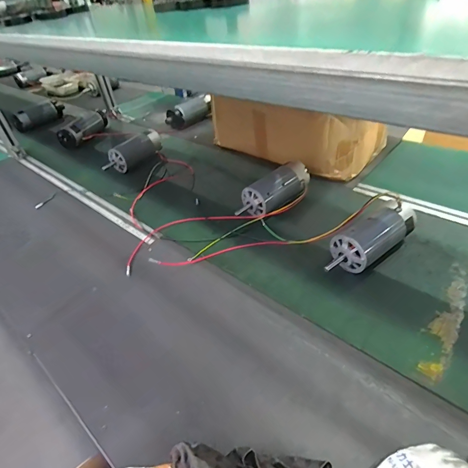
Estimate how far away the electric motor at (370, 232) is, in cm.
63.7
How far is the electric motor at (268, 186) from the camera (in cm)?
80.1
